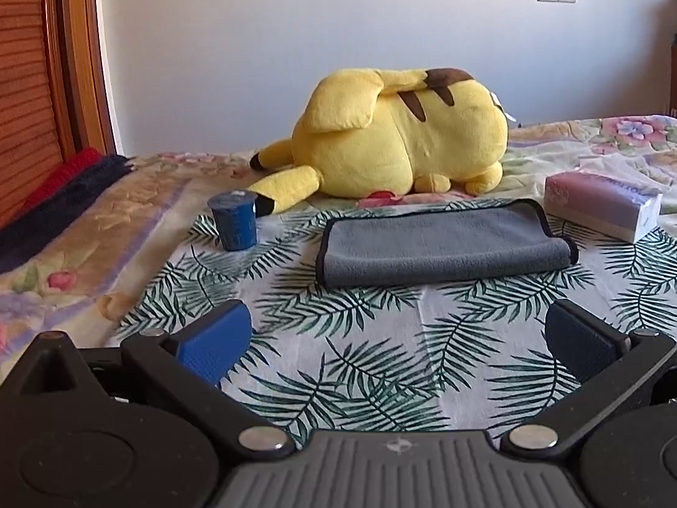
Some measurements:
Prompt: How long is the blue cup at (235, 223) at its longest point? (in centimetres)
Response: Around 8.0 centimetres long.

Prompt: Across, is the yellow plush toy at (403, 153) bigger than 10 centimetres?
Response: yes

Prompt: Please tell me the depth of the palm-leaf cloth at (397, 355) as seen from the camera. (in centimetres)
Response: Approximately 37.9 centimetres.

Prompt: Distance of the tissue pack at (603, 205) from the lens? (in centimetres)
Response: The camera is 56.8 centimetres from the tissue pack at (603, 205).

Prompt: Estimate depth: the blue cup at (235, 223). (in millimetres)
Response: Close to 564 millimetres.

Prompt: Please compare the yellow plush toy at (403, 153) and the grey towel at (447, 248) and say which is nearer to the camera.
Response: Going with the grey towel.

